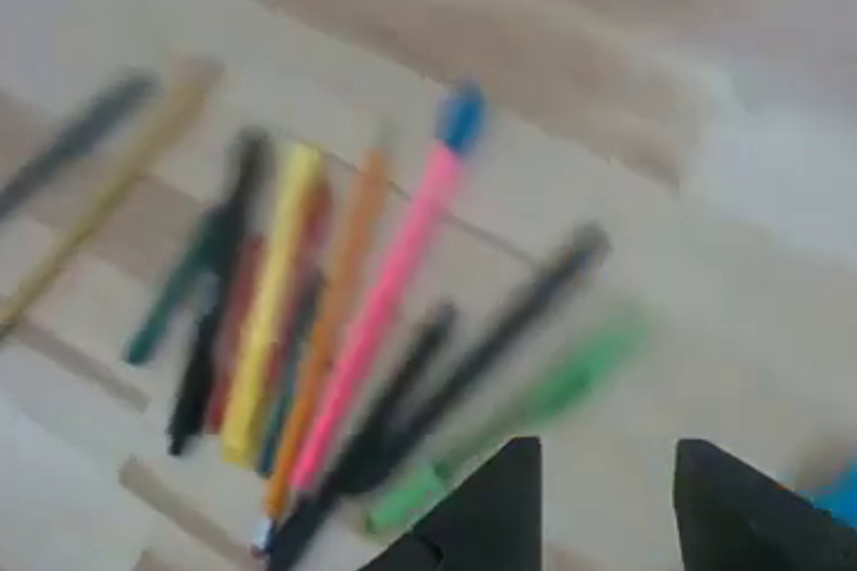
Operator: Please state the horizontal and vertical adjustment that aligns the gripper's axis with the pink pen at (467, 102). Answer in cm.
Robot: left: 3.8 cm and up: 3.9 cm
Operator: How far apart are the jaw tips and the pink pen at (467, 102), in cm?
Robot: 20.9 cm
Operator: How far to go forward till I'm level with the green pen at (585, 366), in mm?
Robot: 153 mm
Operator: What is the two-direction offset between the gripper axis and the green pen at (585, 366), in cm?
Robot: right: 0.6 cm and down: 4.8 cm
